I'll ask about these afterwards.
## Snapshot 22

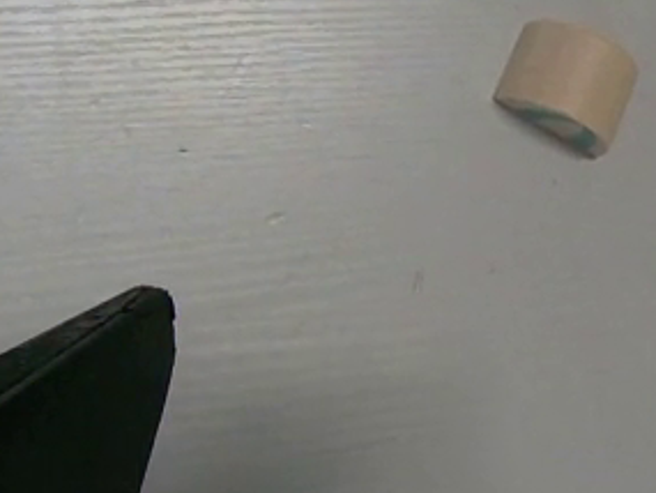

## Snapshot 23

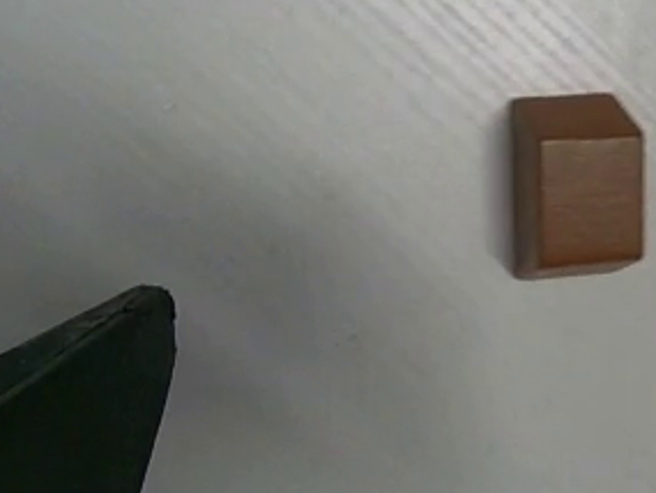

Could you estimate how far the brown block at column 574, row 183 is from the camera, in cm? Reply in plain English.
The camera sees the brown block at column 574, row 183 at a depth of 23.0 cm.
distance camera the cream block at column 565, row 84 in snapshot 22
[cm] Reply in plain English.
From where the picture was taken, the cream block at column 565, row 84 in snapshot 22 is about 27.4 cm away.
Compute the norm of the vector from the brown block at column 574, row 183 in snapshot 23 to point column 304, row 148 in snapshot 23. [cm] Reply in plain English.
The segment joining the brown block at column 574, row 183 in snapshot 23 and point column 304, row 148 in snapshot 23 has a length of 7.3 cm.
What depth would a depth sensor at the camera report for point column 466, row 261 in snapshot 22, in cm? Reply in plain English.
The estimated depth of point column 466, row 261 in snapshot 22 from the camera is 28.7 cm.
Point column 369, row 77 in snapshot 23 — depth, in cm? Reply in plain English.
The z-distance from the camera to point column 369, row 77 in snapshot 23 is 24.3 cm.
